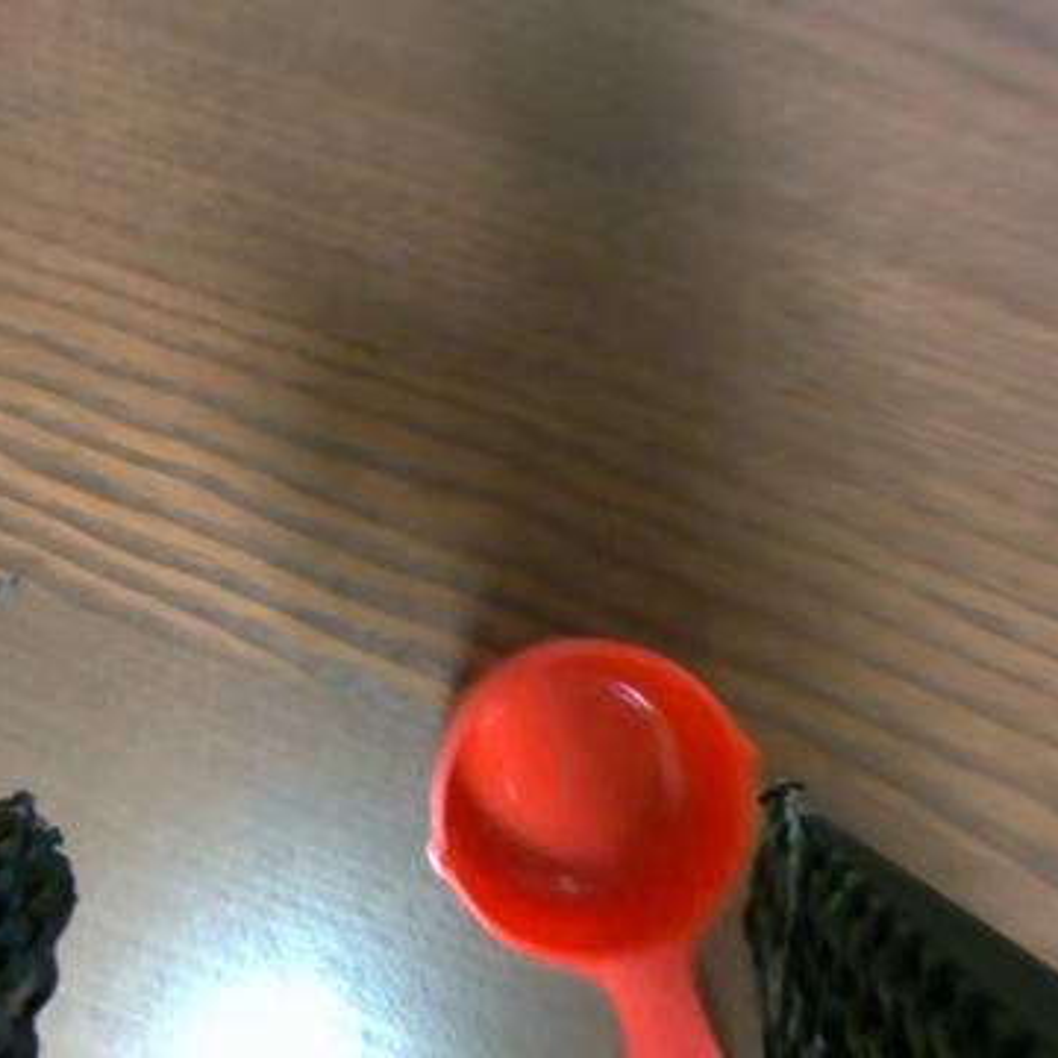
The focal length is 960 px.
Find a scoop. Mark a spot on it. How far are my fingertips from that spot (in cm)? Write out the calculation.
Where the fingertips would meet: at (406, 867), depth ≈ 9.5 cm
Scoop: at (595, 765), depth ≈ 21.0 cm
Forward = object depth - fingertip depth = 21.0 - 9.5 = 11.5 cm
Right of the fingertips ≈ 4.0 cm
Down from the fingertips ≈ 1.8 cm
Straight-line distance = √(forward² + right² + down²) = √(11.5² + 4.0² + 1.8²) = 12.3 cm
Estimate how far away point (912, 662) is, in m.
0.225
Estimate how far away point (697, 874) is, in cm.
19.8
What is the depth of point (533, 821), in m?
0.209
